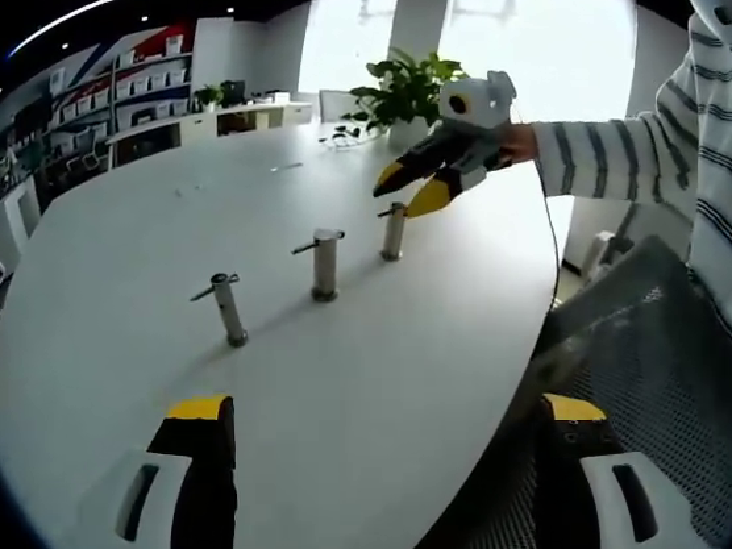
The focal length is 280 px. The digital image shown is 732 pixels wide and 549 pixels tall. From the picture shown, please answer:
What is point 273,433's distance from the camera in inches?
6.02

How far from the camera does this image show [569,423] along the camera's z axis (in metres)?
0.068

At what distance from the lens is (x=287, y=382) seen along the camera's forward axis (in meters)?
0.186

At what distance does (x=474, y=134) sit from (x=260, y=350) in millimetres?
305

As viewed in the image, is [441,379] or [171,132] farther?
[171,132]

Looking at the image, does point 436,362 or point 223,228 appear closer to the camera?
point 436,362

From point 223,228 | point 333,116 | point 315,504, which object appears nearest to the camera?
point 315,504

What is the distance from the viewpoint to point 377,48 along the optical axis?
2435mm

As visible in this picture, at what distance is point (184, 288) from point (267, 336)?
4.58 inches

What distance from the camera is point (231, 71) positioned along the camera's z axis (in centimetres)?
364.9

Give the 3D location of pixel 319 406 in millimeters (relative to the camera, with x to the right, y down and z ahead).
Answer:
(-33, 90, 174)

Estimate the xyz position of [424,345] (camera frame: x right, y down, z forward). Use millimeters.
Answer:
(49, 60, 227)

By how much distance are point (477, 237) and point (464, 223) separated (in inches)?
1.87

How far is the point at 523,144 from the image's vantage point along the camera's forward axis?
10.70 inches

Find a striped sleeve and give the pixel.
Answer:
[637, 154]

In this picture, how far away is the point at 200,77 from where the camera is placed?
3.300 metres

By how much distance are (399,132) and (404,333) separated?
0.766m

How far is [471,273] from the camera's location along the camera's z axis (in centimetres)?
32.2
